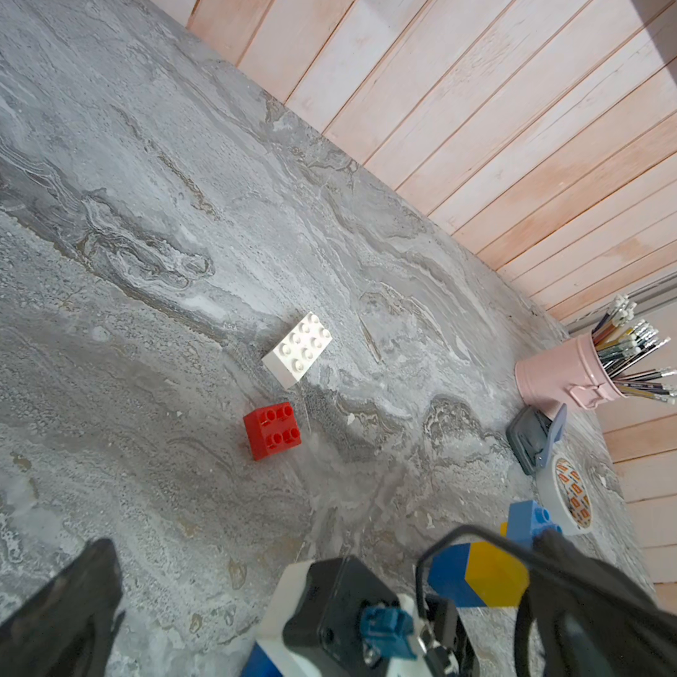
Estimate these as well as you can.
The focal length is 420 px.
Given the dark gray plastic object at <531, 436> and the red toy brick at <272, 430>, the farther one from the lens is the dark gray plastic object.
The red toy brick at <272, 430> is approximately 36 mm in width.
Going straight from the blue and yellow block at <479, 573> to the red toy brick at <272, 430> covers 194 mm.
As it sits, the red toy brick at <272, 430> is 21 mm tall.
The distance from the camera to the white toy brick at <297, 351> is 343 mm.
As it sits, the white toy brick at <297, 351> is 23 mm tall.
